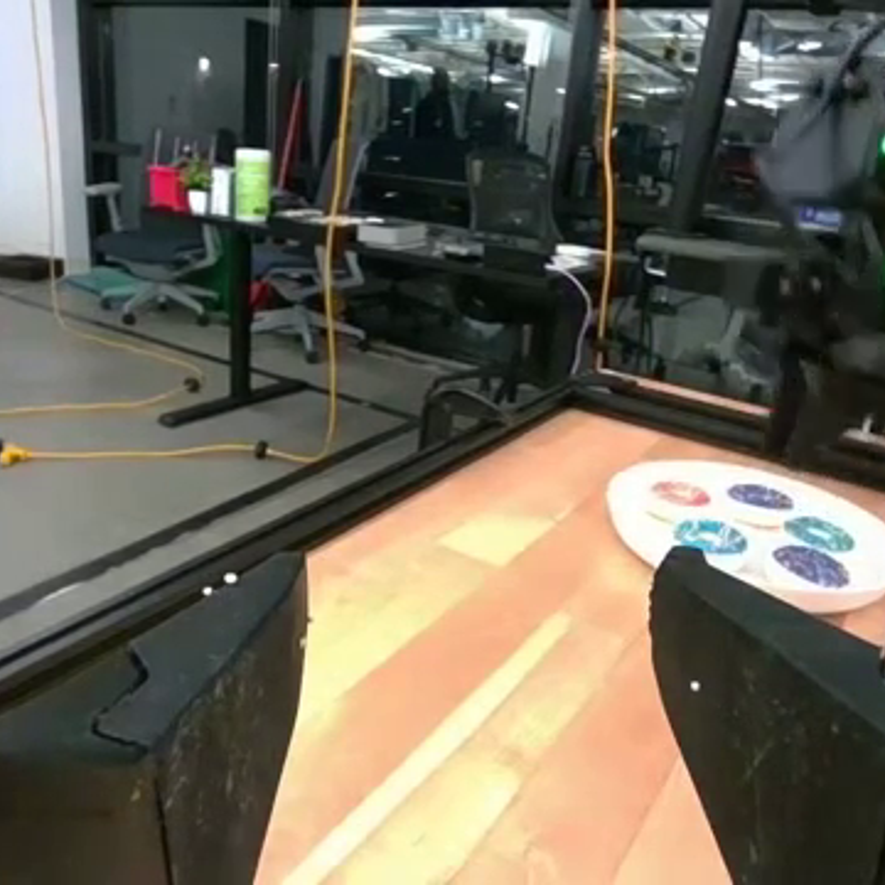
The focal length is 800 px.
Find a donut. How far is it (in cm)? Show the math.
Position in the image: (807, 564)
Edge pixels: (777, 548), (847, 583)
Span in pixels = √((847 - 777)² + (583 - 548)²) = 78 px
Physical span ≈ 4.6 cm
Distance = focal length · physical span / span in pixels = 800 · 4.6 / 78 = 47.2 cm
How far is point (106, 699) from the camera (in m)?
0.064
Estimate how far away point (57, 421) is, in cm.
291.8
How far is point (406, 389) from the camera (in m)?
3.712
